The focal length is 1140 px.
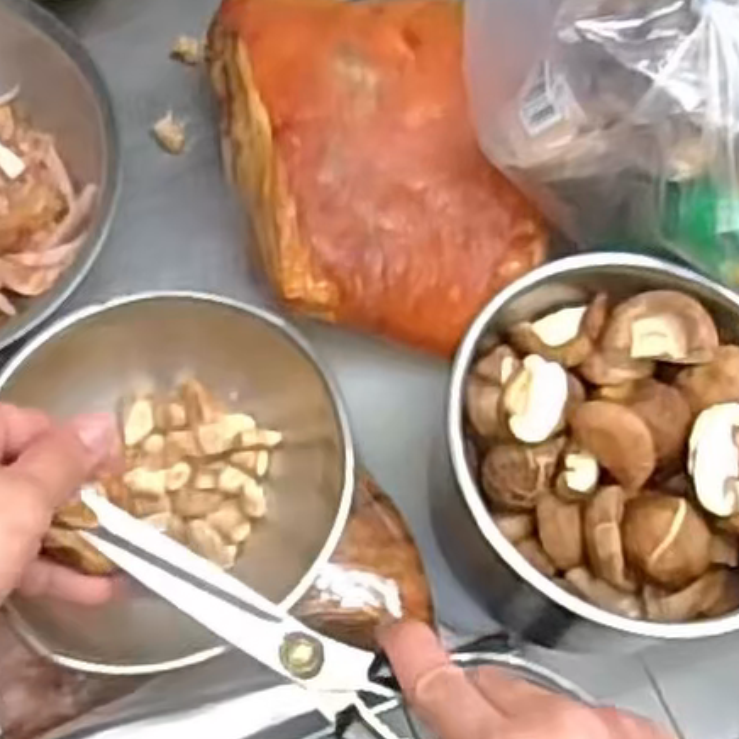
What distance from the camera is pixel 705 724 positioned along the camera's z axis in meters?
1.453

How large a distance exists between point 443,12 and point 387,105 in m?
0.078

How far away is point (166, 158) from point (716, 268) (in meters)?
0.339

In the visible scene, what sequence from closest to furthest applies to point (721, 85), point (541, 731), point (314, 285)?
point (541, 731), point (721, 85), point (314, 285)

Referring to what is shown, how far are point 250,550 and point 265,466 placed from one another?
1.59 inches

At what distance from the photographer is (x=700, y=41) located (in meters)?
0.509

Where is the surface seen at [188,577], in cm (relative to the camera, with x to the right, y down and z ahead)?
(-7.2, 8.2, 45.4)

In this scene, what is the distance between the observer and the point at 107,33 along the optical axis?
71.9 cm

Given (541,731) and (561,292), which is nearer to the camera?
(541,731)

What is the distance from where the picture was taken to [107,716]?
549 mm

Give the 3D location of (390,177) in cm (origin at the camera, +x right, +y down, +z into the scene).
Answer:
(1.1, -10.3, 60.5)

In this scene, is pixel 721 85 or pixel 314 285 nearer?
pixel 721 85

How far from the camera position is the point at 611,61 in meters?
0.534

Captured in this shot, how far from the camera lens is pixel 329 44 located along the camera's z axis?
617mm

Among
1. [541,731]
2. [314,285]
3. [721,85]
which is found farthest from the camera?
[314,285]

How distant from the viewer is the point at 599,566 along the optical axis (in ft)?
1.797

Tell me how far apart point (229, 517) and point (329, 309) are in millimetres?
120

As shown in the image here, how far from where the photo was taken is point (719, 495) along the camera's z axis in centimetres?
53.8

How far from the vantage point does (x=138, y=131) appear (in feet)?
2.301

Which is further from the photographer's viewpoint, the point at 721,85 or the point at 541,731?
the point at 721,85

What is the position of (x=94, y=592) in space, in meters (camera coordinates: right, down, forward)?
(-0.109, 0.087, 0.446)

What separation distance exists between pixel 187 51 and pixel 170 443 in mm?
289

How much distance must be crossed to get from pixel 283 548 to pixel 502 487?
0.352ft
